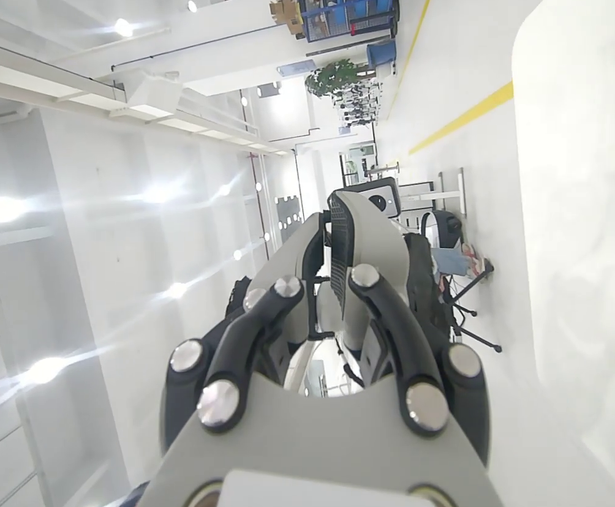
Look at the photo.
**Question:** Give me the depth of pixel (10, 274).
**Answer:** around 12 ft

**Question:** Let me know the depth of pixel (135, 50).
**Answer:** around 15 ft

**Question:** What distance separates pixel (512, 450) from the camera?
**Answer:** around 7 ft

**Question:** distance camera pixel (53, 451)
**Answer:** around 13 ft

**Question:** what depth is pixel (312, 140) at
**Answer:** around 24 ft

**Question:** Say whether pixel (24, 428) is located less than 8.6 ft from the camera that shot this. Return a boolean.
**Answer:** false

